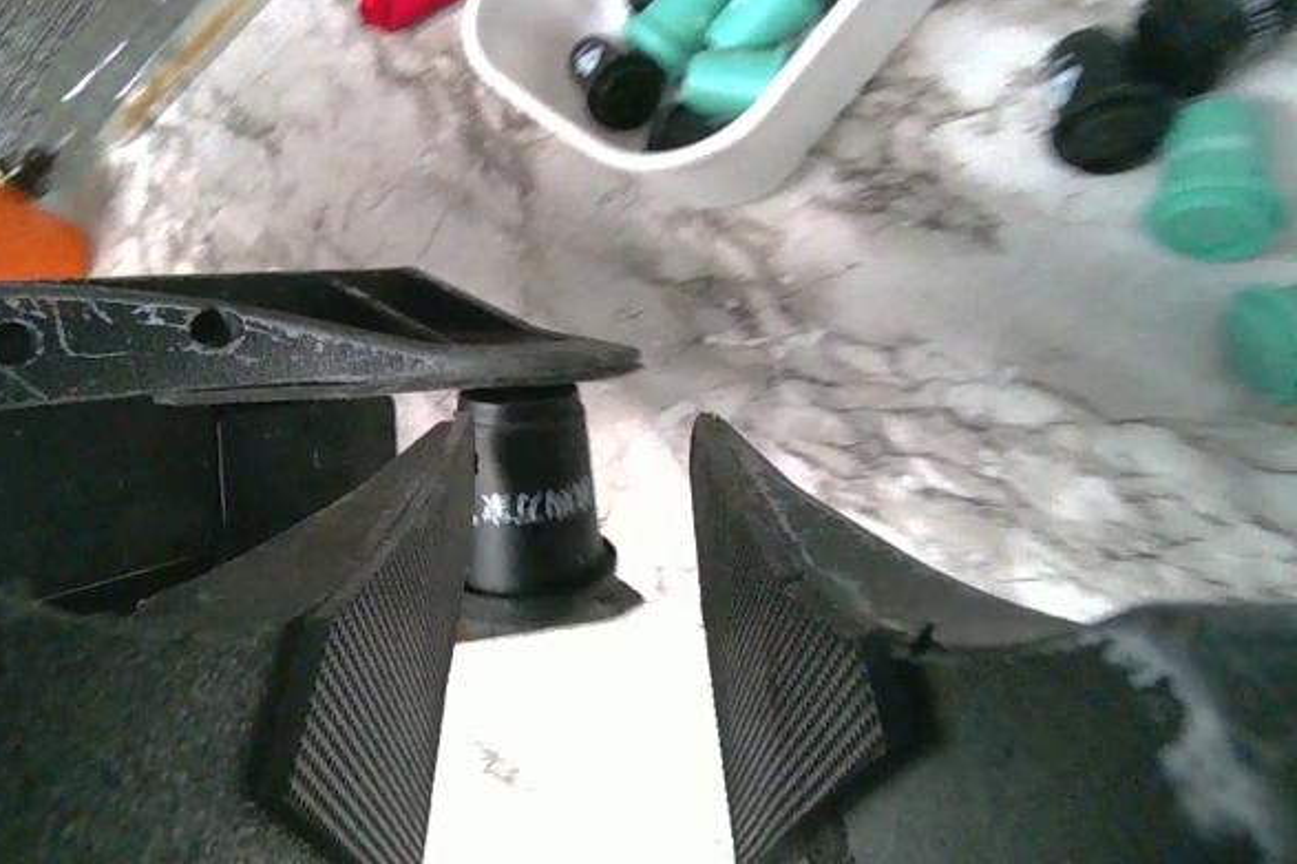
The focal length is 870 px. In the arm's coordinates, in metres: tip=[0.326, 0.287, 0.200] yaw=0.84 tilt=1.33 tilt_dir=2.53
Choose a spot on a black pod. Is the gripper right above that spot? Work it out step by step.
Black pod: at (1196, 34)
Where the gripper would land: (813, 587)
Error right in the image ≈ 0.146 m
Error up in the image ≈ 0.149 m
Image right, in the arm's axes = (cos(yaw), sin(yaw)) = (cos(0.84), sin(0.84)) = (0.667, 0.745)
Image up, in the arm's axes = (-sin(yaw), cos(yaw)) = (-0.745, 0.667)
Move = error right · image right + error up · image up = 0.146 · (0.667, 0.745) + 0.149 · (-0.745, 0.667) = (-0.014, 0.208) m
New position = tip + move = (0.326, 0.287) + (-0.014, 0.208) = (0.312, 0.495) m
Length of the move = √((-0.014)² + 0.208²) = 0.208 m
Lined up (within 0.02 m)? 0.208 ≥ 0.02, so no
